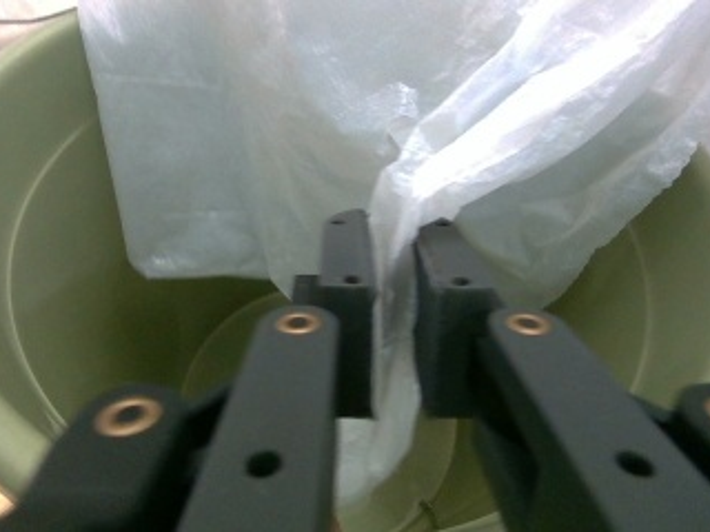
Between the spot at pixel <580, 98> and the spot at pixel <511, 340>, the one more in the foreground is the spot at pixel <511, 340>.
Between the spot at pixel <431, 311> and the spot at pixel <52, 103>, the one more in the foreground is the spot at pixel <431, 311>.
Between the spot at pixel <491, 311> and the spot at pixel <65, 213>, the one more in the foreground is the spot at pixel <491, 311>.
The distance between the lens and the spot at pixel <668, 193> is 5.9 in.
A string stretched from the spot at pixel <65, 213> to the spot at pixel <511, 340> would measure 6.1 in.
